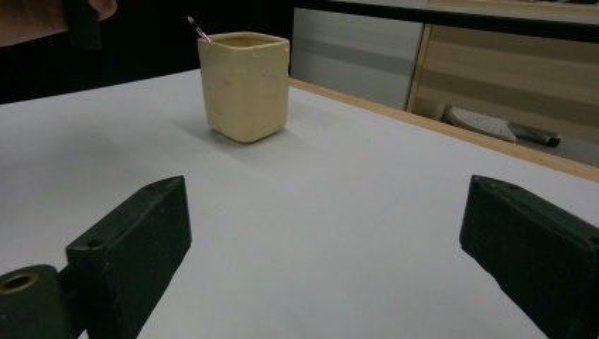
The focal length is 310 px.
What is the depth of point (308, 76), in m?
1.82
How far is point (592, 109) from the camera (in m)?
1.09
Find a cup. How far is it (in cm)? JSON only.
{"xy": [243, 85], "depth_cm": 31.9}
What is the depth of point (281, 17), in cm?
152.8
